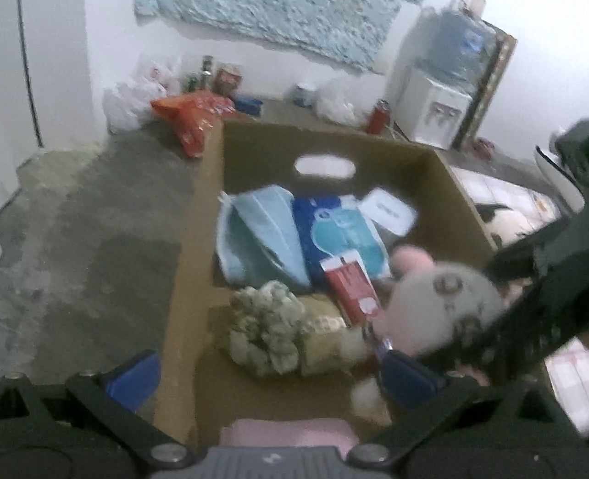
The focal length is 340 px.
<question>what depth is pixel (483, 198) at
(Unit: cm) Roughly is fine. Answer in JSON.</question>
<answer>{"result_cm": 57}</answer>
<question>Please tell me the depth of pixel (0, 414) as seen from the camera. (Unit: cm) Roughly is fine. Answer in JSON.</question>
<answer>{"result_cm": 5}</answer>
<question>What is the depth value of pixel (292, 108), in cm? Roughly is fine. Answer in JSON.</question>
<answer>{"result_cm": 164}</answer>
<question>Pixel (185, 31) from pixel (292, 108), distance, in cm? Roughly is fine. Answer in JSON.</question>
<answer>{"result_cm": 67}</answer>
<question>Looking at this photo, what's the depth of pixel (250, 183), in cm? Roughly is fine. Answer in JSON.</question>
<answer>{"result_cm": 45}</answer>
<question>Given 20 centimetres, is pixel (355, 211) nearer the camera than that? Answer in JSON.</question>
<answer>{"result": false}</answer>
